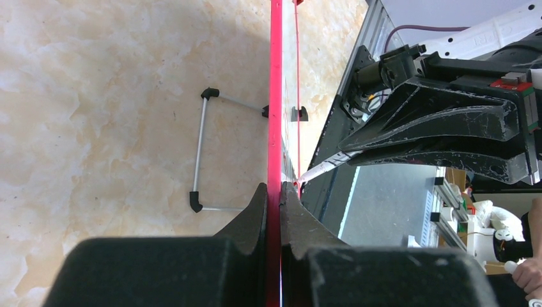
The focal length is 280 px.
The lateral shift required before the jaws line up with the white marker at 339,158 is 5.6 cm right.
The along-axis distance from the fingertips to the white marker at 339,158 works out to 7.2 cm.
